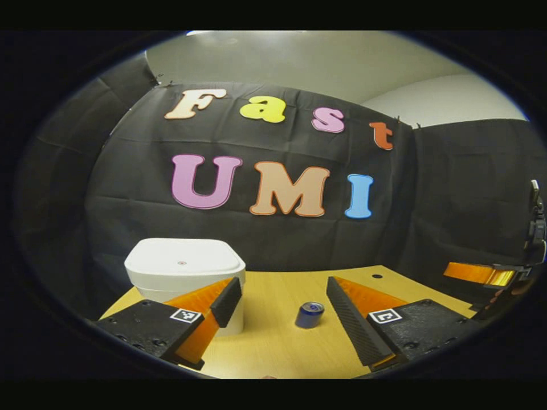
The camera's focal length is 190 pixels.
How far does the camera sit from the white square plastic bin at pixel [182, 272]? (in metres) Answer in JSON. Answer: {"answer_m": 0.235}
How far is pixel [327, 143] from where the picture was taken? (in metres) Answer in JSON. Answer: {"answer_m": 0.837}
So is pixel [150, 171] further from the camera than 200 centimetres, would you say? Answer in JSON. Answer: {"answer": false}
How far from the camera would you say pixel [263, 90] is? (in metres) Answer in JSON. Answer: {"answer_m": 0.837}
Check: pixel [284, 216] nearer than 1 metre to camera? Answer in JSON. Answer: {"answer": true}
